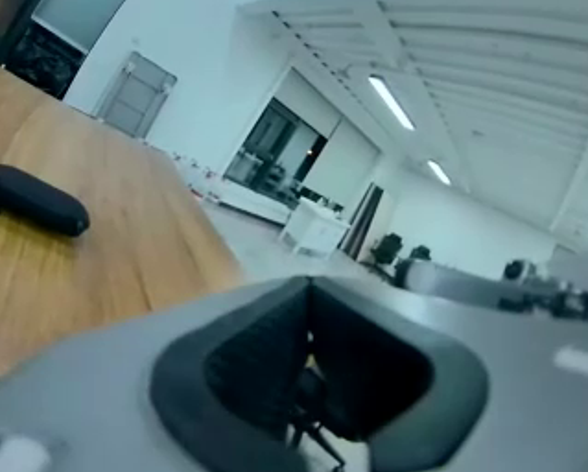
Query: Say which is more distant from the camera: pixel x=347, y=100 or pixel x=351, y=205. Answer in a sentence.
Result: The farther one is pixel x=351, y=205.
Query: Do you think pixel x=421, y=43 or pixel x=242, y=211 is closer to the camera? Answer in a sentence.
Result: I'd say pixel x=421, y=43.
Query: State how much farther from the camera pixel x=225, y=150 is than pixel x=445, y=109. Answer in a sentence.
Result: Pixel x=225, y=150 sits 78 cm further back.
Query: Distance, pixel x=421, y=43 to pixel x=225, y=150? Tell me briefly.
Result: Somewhere around 265 cm.
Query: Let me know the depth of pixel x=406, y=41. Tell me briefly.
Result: Close to 196 cm.
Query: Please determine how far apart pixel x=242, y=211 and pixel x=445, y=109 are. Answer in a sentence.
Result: My estimate is 311 cm.
